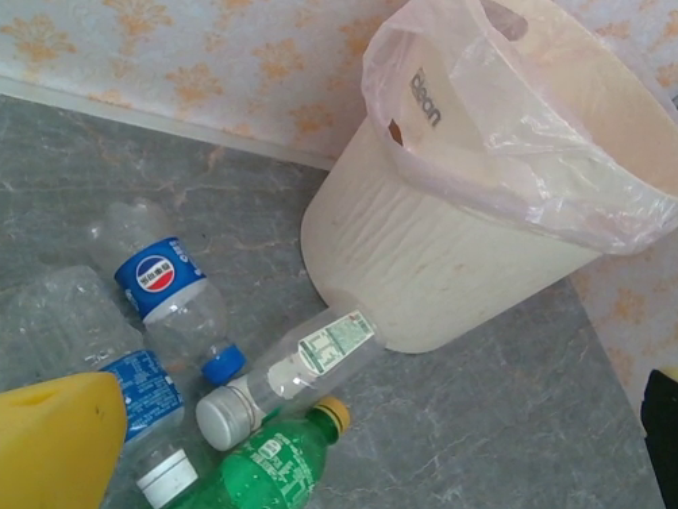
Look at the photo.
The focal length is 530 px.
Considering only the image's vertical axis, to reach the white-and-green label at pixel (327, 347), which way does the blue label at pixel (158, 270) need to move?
Down.
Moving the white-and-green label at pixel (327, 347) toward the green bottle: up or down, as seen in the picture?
Down.
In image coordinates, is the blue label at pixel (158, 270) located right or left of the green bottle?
Left.
